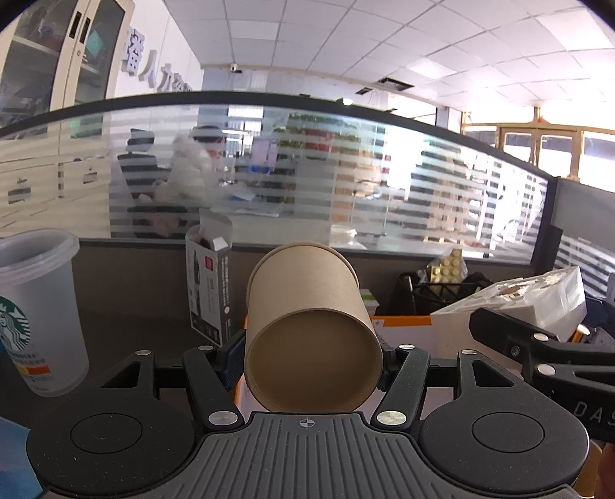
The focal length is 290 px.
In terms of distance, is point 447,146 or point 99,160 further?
point 447,146

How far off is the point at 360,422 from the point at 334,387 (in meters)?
0.043

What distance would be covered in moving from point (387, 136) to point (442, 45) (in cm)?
322.5

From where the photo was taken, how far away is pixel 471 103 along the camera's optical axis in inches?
151.93

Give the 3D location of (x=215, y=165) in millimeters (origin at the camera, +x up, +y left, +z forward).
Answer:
(135, 125, 358)

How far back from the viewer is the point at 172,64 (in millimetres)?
2382

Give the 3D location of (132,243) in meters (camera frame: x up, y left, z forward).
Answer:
(0.031, 0.260, 0.366)

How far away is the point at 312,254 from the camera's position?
0.461ft

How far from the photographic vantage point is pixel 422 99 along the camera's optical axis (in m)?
4.404

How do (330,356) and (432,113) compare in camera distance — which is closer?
(330,356)

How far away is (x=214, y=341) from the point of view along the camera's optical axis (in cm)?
38.3

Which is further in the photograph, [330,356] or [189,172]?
[189,172]

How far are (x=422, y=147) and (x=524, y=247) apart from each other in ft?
1.142

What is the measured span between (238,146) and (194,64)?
423.3 centimetres

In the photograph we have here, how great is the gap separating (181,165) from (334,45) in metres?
3.673

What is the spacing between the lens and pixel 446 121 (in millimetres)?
4583

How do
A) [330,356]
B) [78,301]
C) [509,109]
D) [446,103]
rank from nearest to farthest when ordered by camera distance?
1. [330,356]
2. [78,301]
3. [509,109]
4. [446,103]

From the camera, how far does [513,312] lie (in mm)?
109

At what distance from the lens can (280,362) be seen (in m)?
0.097

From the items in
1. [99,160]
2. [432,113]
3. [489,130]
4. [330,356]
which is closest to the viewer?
[330,356]

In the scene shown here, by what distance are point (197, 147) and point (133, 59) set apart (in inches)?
85.38

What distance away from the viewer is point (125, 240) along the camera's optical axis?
36.5cm

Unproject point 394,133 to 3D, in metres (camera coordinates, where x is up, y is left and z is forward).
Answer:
(0.194, -0.126, 0.379)
